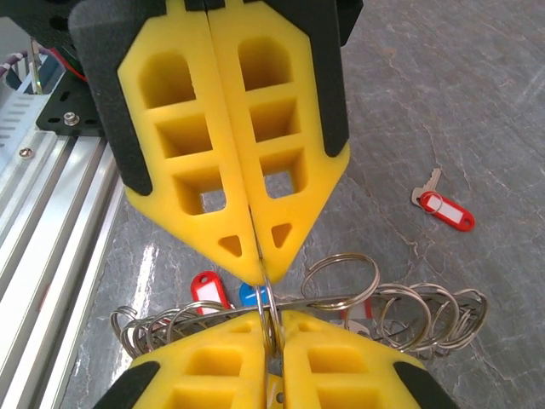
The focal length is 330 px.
Is the gripper currently left of the red-tagged key at 434,204? Yes
Relative to the silver key at 430,187, is the gripper positioned on the left or the right in this image? Left
would the gripper's fingertips end up beyond the silver key at 430,187 after going 3 in forward? No
